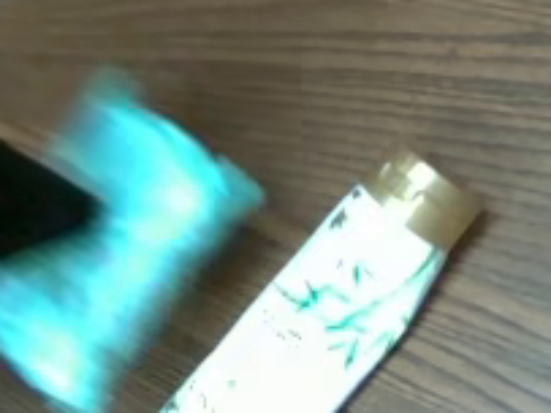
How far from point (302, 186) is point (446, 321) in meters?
0.101

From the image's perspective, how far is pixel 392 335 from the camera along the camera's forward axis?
38.1cm

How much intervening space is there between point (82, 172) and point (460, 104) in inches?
7.11

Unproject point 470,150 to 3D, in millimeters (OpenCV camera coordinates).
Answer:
(91, -26, 405)

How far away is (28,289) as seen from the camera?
0.387 metres

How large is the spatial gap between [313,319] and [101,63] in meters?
0.233

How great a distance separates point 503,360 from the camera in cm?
37.4

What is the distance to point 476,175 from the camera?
40.1cm

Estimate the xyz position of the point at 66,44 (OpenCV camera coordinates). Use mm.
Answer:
(-129, -101, 544)

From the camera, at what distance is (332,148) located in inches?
17.29

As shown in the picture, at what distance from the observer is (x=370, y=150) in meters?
0.429

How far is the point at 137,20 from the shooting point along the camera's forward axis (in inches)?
20.59

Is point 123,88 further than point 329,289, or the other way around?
point 123,88

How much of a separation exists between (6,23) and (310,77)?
236 mm

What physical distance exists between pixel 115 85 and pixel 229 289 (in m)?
0.151

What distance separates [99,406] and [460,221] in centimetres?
21.3

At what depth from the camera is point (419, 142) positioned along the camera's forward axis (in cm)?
41.9

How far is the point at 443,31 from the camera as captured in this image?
1.406 feet

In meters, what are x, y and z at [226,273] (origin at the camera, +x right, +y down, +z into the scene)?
(-0.024, 0.033, 0.448)
